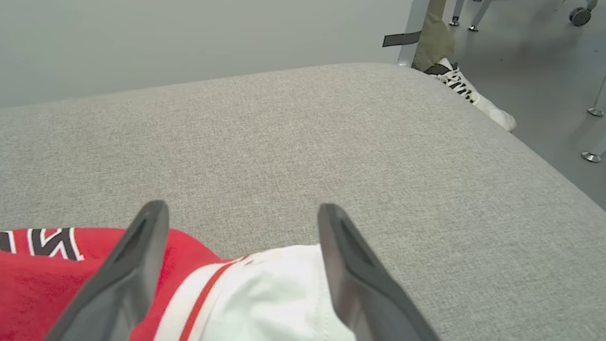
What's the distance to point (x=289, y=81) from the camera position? ~16in
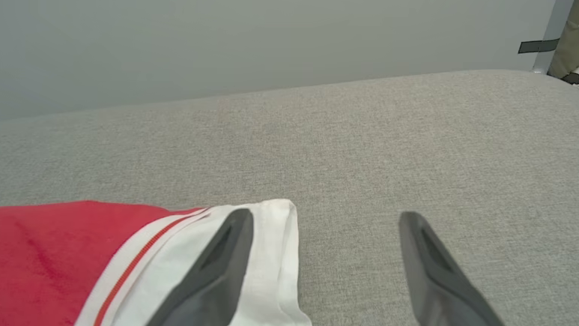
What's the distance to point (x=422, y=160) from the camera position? ~11in
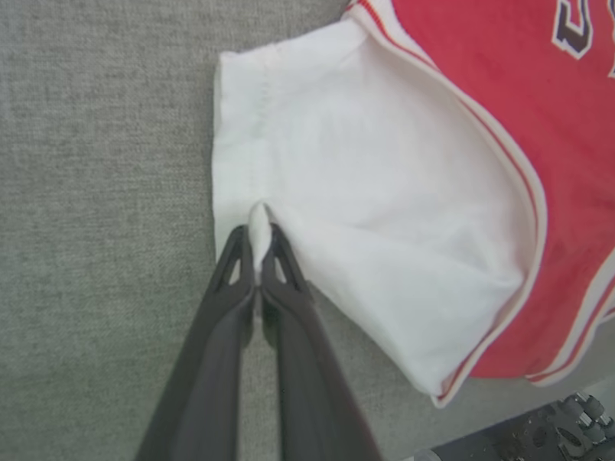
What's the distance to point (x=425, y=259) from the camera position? ~5in
